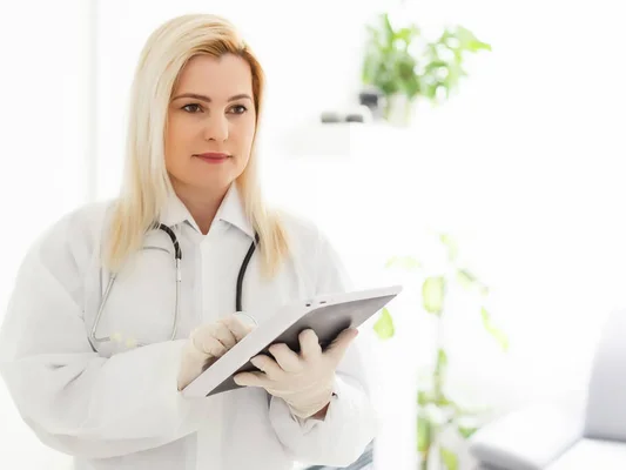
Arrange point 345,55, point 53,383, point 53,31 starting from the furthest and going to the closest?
point 345,55 > point 53,31 > point 53,383

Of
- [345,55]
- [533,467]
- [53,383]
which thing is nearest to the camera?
[53,383]

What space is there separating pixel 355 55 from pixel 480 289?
3.33ft

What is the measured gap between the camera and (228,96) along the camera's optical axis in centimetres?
109

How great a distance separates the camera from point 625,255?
283cm

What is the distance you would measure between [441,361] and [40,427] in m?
2.17

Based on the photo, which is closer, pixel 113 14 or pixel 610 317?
pixel 113 14

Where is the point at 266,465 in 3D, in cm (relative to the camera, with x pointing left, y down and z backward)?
(7, 34, -108)

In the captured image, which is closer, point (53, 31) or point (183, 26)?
point (183, 26)

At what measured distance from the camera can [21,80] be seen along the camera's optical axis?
4.63 ft

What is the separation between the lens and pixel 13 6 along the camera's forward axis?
4.56 feet

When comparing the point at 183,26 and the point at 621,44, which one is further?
the point at 621,44

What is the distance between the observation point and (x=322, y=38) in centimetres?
256

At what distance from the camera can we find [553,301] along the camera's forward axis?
2.95 m

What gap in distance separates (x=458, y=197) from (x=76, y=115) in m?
1.94

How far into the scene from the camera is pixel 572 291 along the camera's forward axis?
2913mm

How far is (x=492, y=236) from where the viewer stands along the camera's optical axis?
3050 millimetres

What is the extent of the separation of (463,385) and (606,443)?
73 centimetres

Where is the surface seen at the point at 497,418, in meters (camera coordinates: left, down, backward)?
(-0.76, 0.76, -3.04)

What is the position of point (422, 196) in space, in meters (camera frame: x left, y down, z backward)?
(-0.44, -0.15, -2.97)

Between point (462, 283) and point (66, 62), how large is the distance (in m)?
1.84

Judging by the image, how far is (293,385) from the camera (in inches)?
37.3

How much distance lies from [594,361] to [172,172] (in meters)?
2.06
